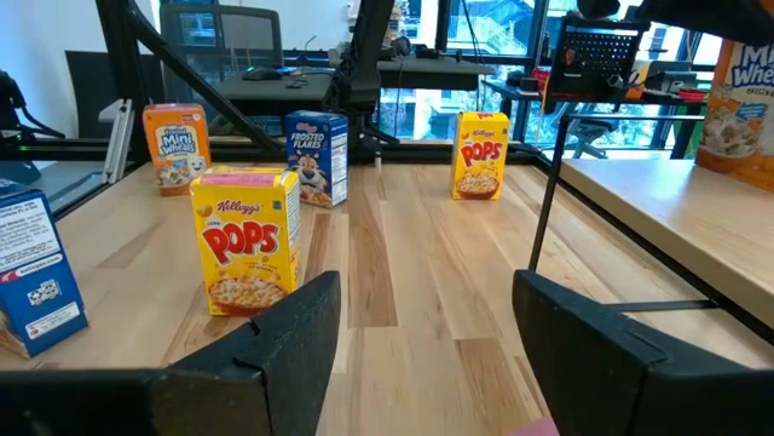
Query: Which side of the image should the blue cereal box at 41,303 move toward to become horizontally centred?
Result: right
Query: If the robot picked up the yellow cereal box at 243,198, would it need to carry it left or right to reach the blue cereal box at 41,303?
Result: left
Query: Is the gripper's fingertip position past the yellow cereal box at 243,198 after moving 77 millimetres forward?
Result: nope
